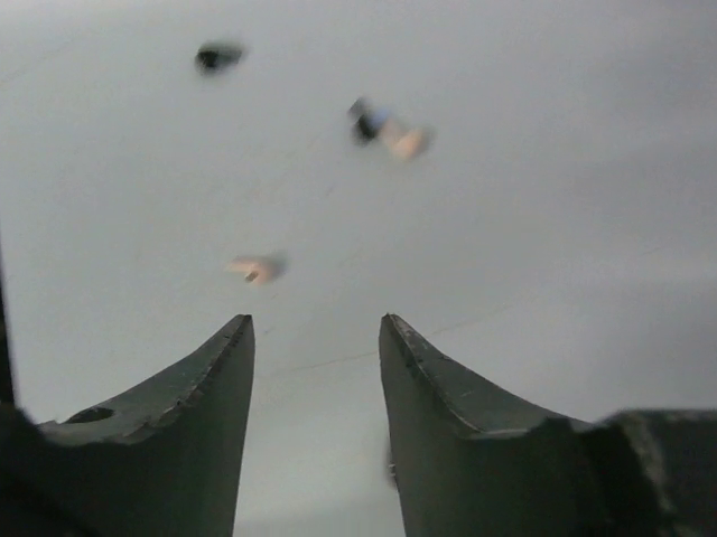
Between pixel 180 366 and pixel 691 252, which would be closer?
pixel 180 366

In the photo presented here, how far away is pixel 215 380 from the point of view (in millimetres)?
92

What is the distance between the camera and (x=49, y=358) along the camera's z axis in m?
0.323

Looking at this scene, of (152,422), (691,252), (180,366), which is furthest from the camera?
(691,252)

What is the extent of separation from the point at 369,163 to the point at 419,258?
0.252 ft

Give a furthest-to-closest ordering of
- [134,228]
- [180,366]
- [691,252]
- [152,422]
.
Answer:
[691,252], [134,228], [180,366], [152,422]

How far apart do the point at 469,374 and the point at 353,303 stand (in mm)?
243

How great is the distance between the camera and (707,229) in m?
0.364

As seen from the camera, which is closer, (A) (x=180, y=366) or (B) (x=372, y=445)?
(A) (x=180, y=366)

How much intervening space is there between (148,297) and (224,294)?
54mm

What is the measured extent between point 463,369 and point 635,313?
1.012 ft

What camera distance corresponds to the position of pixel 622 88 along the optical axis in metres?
0.364

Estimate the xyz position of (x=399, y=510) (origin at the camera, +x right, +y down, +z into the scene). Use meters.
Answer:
(0.028, 0.169, 0.337)

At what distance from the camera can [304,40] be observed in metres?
0.348

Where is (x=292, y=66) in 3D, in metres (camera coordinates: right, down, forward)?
(-0.048, -0.147, 0.346)

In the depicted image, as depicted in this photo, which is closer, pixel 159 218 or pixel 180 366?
pixel 180 366

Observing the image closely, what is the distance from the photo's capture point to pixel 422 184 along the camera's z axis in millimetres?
350

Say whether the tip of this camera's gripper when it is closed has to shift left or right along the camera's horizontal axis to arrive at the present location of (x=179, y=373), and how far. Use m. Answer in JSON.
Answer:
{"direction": "left", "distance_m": 0.023}

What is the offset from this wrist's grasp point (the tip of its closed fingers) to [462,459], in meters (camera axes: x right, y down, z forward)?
(0.027, 0.009, -0.081)

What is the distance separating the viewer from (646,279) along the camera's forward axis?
0.359 metres

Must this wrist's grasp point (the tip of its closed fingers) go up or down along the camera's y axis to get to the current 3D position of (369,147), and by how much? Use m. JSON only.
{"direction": "up", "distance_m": 0.105}

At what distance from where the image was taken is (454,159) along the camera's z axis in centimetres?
35.2

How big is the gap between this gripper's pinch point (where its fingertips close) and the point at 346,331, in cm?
19.3

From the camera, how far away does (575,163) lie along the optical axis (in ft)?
1.178

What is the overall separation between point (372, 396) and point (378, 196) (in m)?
0.142

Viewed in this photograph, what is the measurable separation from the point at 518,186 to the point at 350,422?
20.6 centimetres

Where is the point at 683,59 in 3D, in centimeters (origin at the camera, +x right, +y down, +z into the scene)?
(23.6, -15.2, 36.9)
